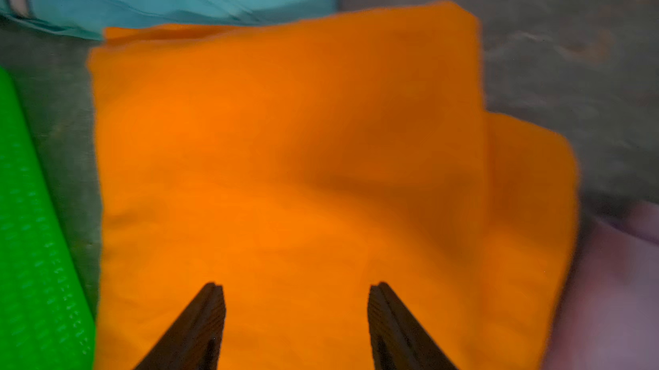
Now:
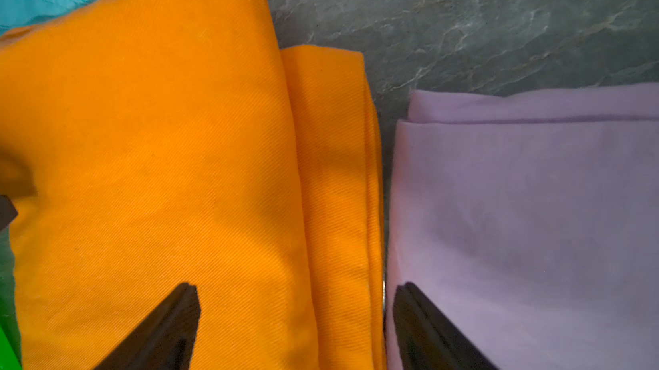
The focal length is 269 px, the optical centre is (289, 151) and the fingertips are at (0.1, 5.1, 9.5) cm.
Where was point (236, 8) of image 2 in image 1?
[452, 67]
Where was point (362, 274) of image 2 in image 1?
out of view
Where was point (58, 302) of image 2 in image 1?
[154, 309]
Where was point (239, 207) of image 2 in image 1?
[401, 274]
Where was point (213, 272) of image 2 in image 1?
[347, 331]
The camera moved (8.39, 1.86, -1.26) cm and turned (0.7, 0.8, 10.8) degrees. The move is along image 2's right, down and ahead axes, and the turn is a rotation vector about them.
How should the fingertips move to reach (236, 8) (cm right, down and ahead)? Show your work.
Same point in image 1: (452, 67)
Lens distortion: small
With the camera's turn undone = (452, 67) rotated by (-0.7, -0.8, -10.8) degrees = (428, 43)
Shift in x = 428 - 236 = 192 px
Pixels from centre = 428 - 289 = 139 px
Depth = (focal length × move right - pixels from centre × move ahead) / shift = (269 × 8.39 - 139 × (-1.26)) / 192 = (2256.91 - (-175.14)) / 192 = 2432.05 / 192 = 12.7 cm
Right of the camera ≈ -2.5 cm
Down from the camera ≈ -6.3 cm
Offset = (right, down, depth) - fingertips = (-2.5, -6.3, 12.7) - (0.1, 5.1, 9.5) = (-2.6, -11.4, 3.2) cm
Between the fingers? no
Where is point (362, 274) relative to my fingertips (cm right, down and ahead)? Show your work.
Same point in image 1: out of view, so can't triangulate
Depth ≈ 13.9 cm
Right of the camera ≈ 3.8 cm
Down from the camera ≈ 5.9 cm
Offset = (right, down, depth) - fingertips = (3.8, 5.9, 13.9) - (0.1, 5.1, 9.5) = (3.7, 0.8, 4.4) cm
Between the fingers? no
